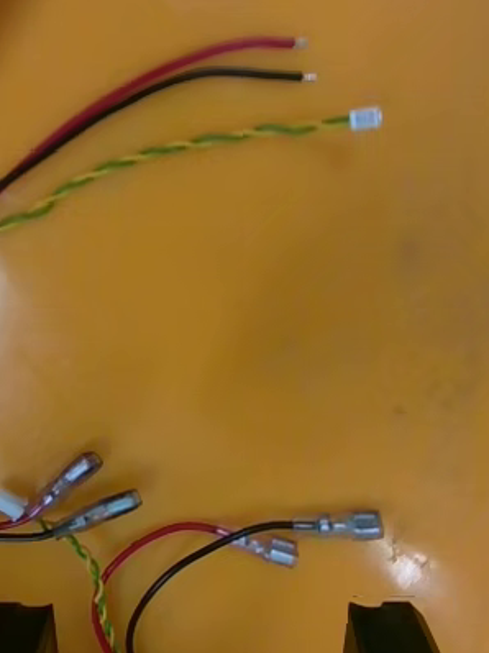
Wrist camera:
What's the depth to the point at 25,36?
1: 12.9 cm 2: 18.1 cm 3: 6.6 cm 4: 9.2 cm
1
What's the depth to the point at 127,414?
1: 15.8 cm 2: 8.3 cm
1
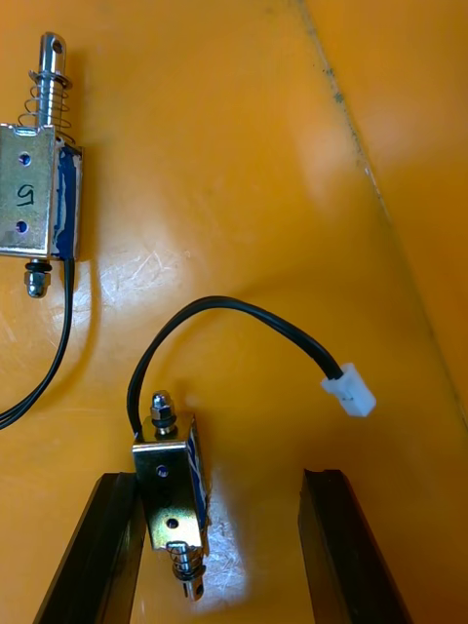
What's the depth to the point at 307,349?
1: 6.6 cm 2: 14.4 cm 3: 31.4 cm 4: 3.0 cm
1
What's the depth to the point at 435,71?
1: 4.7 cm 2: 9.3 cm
2
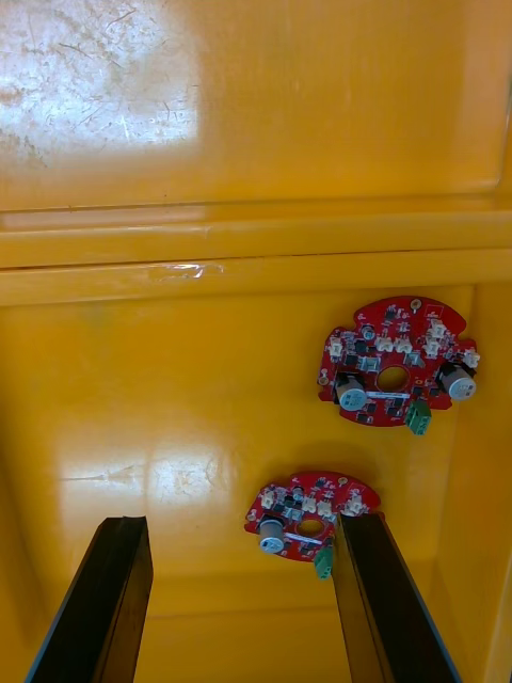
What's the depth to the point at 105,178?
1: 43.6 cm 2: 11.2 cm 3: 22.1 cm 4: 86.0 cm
3
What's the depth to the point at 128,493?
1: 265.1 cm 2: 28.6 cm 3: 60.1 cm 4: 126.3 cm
2
